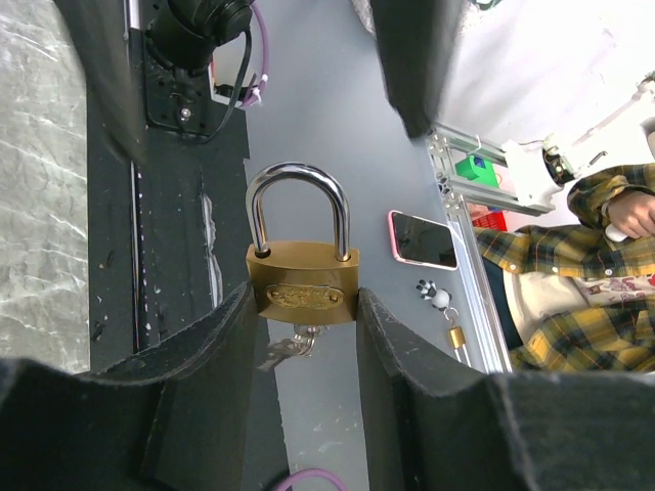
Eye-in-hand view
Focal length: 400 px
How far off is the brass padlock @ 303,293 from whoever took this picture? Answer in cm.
13.5 cm
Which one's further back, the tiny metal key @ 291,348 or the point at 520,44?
the point at 520,44
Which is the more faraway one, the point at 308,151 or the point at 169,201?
the point at 308,151
